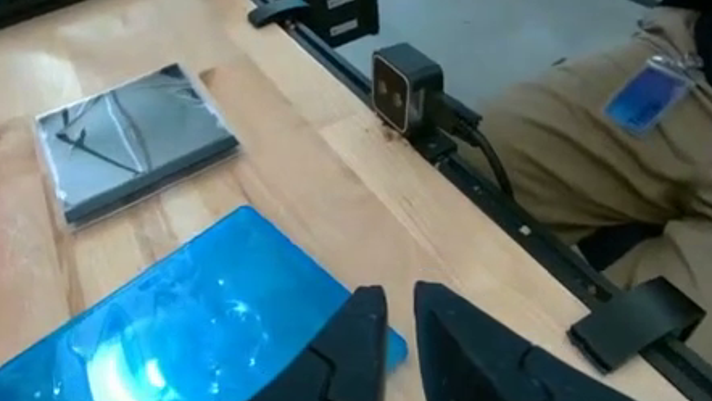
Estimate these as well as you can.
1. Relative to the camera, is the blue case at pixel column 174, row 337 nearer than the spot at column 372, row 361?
No.
